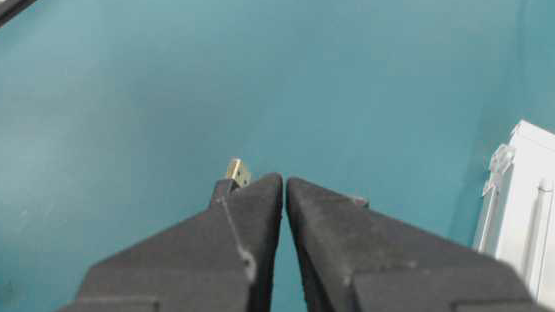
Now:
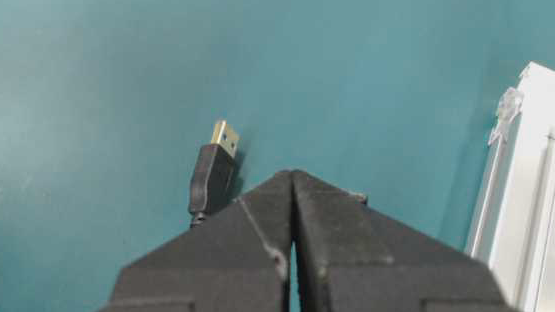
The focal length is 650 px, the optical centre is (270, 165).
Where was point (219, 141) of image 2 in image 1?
[234, 176]
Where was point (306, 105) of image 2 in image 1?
[313, 152]
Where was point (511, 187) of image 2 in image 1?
[505, 232]
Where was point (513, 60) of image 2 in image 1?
[504, 122]
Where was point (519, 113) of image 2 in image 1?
[511, 165]
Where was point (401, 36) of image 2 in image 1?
[401, 95]
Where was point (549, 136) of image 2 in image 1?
[539, 188]
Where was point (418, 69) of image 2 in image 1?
[416, 126]
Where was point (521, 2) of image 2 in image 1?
[510, 71]
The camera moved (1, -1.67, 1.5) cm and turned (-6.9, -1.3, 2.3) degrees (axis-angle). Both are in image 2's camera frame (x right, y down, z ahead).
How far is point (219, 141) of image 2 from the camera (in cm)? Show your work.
Match in image 1: (234, 176)
Lens distortion: small
Corrected for the turn = (234, 176) rotated by (6.9, 1.3, -2.3) degrees = (248, 99)
Disparity in y = 99 - 141 = -42 px
Pixels from centre = 99 - 165 = -66 px
Depth = (focal length * move down - pixels from centre * move ahead) / disparity = (650 * (-1.67) - (-66) * 1.5) / (-42) = (-1085.5 - (-99)) / (-42) = -986.5 / (-42) = 23.5 cm
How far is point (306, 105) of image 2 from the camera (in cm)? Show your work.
Match in image 1: (313, 152)
Lens distortion: small
Corrected for the turn = (313, 152) rotated by (6.9, 1.3, -2.3) degrees = (326, 71)
Disparity in y = 71 - 105 = -34 px
Pixels from centre = 71 - 165 = -94 px
Depth = (focal length * move down - pixels from centre * move ahead) / disparity = (650 * (-1.67) - (-94) * 1.5) / (-34) = (-1085.5 - (-141)) / (-34) = -944.5 / (-34) = 27.8 cm
